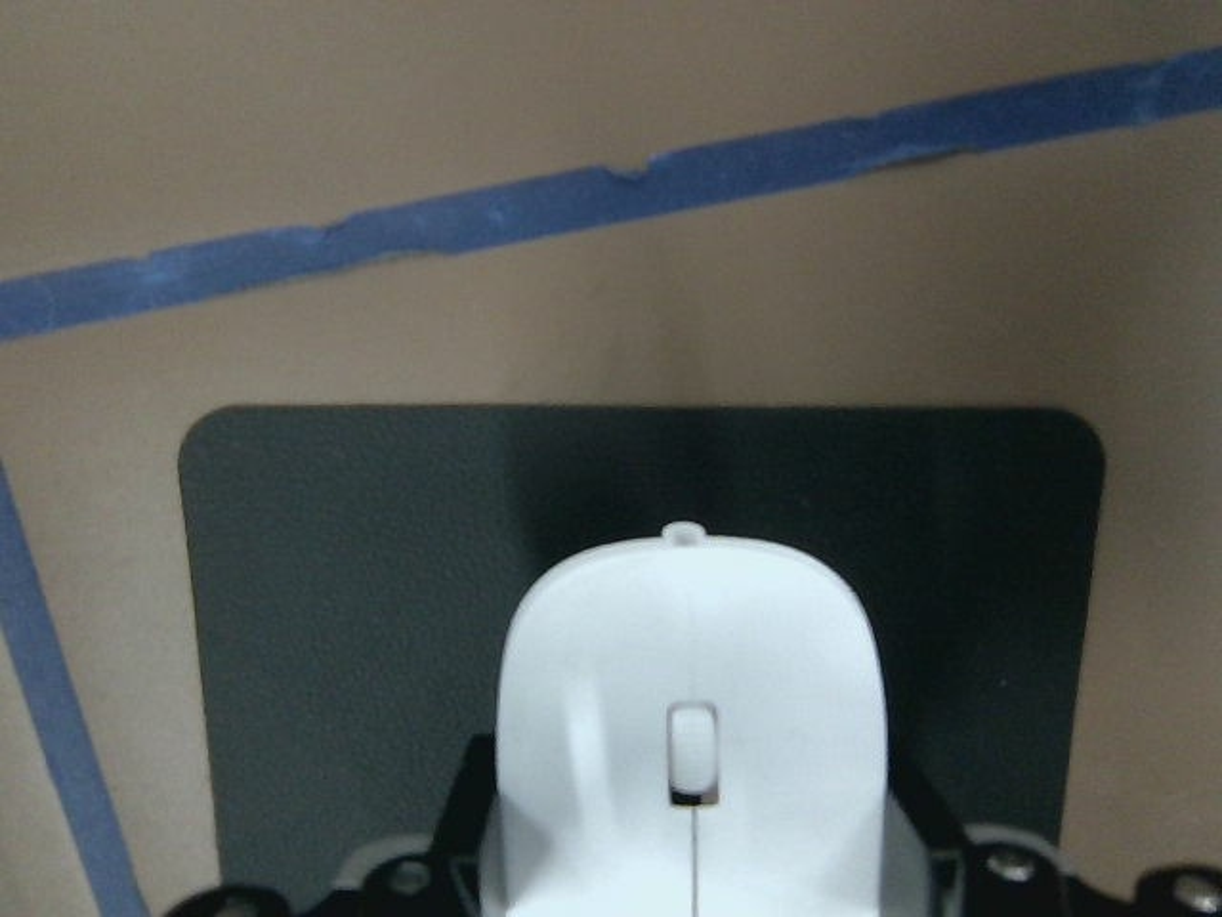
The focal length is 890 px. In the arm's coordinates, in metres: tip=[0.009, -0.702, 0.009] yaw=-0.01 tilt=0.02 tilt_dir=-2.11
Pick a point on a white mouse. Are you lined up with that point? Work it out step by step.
White mouse: at (694, 715)
Spot straight below the gripper: (680, 778)
Gap right in the picture ~ 0.000 m
Gap up in the picture ~ 0.025 m
Picture right, in the arm's axes = (cos(yaw), sin(yaw)) = (cos(-0.01), sin(-0.01)) = (1.000, -0.010)
Picture up, in the arm's axes = (-sin(yaw), cos(yaw)) = (0.010, 1.000)
Move = gap right * picture right + gap up * picture up = 0.000 * (1.000, -0.010) + 0.025 * (0.010, 1.000) = (0.000, 0.025) m
Target = tip + move = (0.009, -0.702) + (0.000, 0.025) = (0.009, -0.677) m
Distance to move = sqrt(0.000**2 + 0.025**2) = 0.025 m
Lined up (within 0.02 m)? 0.025 >= 0.02, so no
